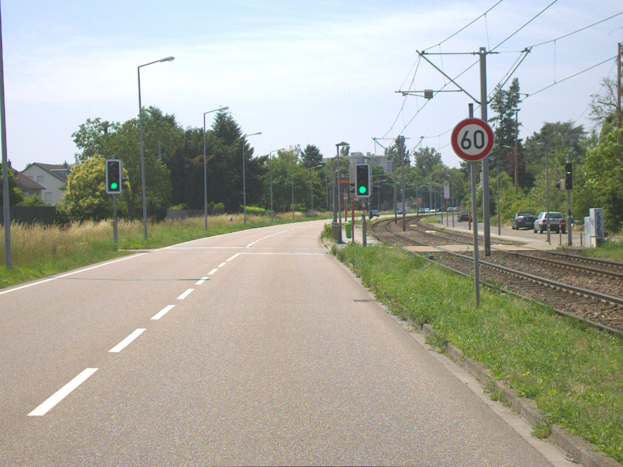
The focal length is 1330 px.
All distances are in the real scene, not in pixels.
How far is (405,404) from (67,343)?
18.9ft

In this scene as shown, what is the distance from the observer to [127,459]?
7990 mm

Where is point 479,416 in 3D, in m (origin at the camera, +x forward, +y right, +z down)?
(9.59, 1.21, 1.30)

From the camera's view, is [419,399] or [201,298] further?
[201,298]

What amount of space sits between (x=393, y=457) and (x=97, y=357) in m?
6.00

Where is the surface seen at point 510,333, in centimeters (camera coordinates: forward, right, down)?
(1404, 209, 105)

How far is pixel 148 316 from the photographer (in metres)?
18.6

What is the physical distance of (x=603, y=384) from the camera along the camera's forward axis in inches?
418

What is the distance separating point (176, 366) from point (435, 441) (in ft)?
15.2

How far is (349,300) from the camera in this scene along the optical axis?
22.4 m

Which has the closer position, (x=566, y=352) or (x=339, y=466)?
(x=339, y=466)

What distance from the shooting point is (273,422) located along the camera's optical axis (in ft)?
30.8

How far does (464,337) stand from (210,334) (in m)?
3.31

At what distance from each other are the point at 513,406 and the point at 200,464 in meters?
3.20

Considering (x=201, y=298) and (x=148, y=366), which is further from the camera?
(x=201, y=298)

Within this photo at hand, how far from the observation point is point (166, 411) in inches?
385

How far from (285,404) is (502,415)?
5.61 ft

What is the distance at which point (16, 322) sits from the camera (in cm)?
1769

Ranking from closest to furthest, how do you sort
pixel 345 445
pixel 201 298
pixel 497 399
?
pixel 345 445 < pixel 497 399 < pixel 201 298

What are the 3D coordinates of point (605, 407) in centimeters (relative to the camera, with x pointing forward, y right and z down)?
(916, 201, 119)

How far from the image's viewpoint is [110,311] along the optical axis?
19476mm

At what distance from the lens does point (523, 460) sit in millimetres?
7937

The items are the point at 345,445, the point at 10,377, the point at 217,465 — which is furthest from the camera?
the point at 10,377
